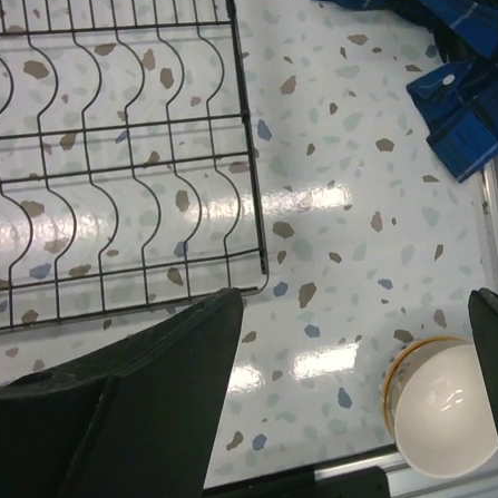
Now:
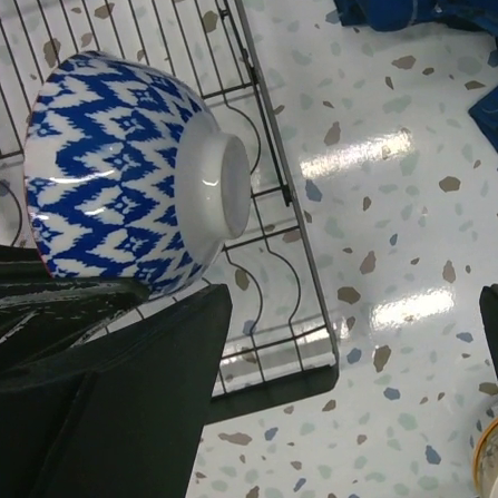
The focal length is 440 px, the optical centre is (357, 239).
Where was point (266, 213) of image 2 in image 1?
[219, 144]
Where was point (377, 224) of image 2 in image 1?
[317, 169]
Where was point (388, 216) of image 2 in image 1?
[328, 164]
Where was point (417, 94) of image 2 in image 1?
[365, 66]
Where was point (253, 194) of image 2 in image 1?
[210, 122]
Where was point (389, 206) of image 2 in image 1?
[330, 155]
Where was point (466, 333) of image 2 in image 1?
[387, 280]
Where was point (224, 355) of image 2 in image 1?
[150, 273]
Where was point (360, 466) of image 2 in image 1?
[272, 404]
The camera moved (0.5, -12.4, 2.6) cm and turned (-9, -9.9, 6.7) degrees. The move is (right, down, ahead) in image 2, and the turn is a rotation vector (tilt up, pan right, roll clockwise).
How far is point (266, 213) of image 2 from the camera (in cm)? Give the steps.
Same point in image 1: (219, 144)
Lens distortion: small
Corrected for the turn = (219, 144) rotated by (9, 9.9, -6.7) degrees = (281, 87)
Disparity in y = 87 − 213 = -126 px
Pixels from centre = 87 − 239 = -152 px
Depth = (focal length × move down − pixels from centre × move ahead) ÷ disparity = (440 × (-12.4) − (-152) × 2.6) ÷ (-126) = (-5456 − (-395.2)) ÷ (-126) = -5060.8 ÷ (-126) = 40.2 cm
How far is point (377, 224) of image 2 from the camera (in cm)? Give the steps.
Same point in image 1: (317, 169)
Lens distortion: small
Corrected for the turn = (317, 169) rotated by (9, 9.9, -6.7) degrees = (381, 97)
Disparity in y = 97 − 224 = -127 px
Pixels from centre = 97 − 239 = -142 px
Depth = (focal length × move down − pixels from centre × move ahead) ÷ disparity = (440 × (-12.4) − (-142) × 2.6) ÷ (-127) = (-5456 − (-369.2)) ÷ (-127) = -5086.8 ÷ (-127) = 40.1 cm
